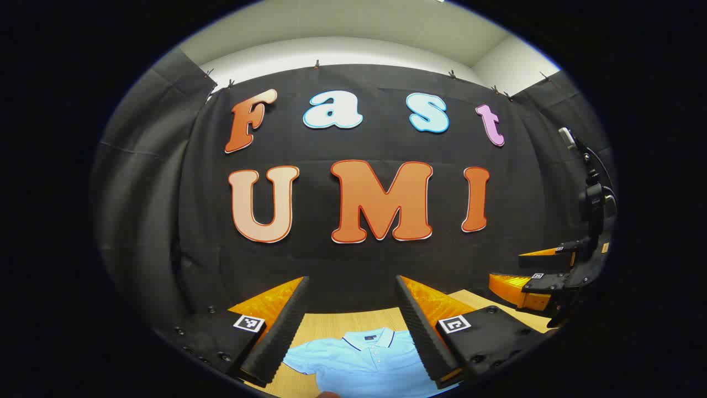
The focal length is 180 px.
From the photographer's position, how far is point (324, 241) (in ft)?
1.961

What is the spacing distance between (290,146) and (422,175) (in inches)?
20.22

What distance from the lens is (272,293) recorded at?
4.35 inches

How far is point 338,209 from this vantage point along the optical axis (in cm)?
60.2

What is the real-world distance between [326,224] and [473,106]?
100.8 cm

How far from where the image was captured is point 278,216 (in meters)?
0.594

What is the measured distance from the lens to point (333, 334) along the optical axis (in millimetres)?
457

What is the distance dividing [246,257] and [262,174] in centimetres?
37.8

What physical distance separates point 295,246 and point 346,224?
205 mm

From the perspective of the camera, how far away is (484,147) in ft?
2.102

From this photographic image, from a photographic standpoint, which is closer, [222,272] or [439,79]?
[222,272]

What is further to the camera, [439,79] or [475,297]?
[439,79]

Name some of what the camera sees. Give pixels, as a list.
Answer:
- square black-and-white marker (248,323)

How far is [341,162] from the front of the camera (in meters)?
0.606

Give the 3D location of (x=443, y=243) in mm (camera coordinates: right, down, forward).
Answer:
(354, 180, 618)

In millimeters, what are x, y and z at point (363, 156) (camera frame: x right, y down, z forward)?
(35, -193, 617)

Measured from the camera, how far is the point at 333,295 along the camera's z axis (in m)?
0.608
